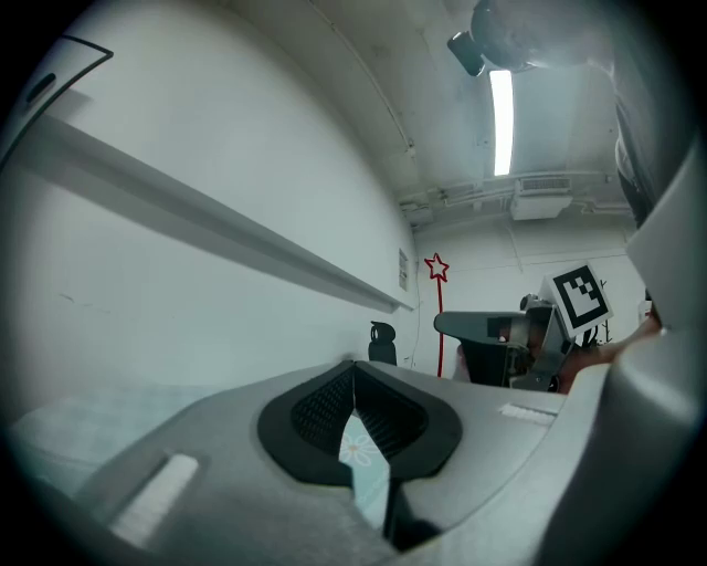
I need the actual distance from point (365, 282) to point (465, 264), not the on-screen one. Use inches.
About 81.7 inches.

Looking at this photo, what's the depth of point (250, 185) in inches?
About 24.1 inches.

How far away from the viewer does point (299, 176) sit in inches?
About 33.9 inches.

